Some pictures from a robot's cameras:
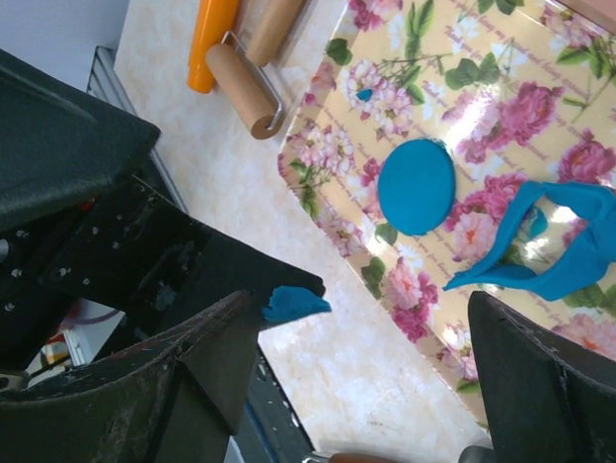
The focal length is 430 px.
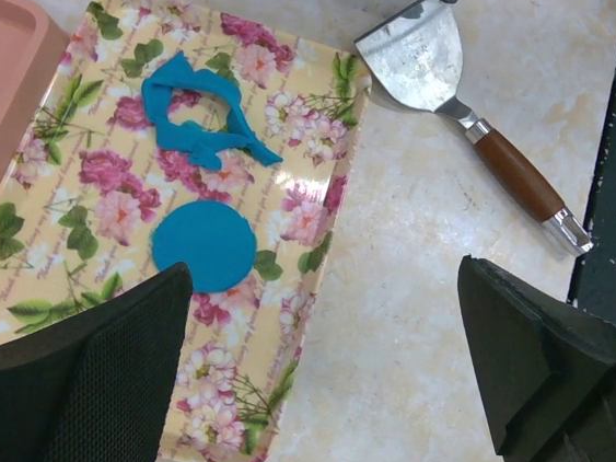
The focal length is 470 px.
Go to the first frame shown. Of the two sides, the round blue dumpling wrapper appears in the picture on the right.
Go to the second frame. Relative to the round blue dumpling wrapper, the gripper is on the right.
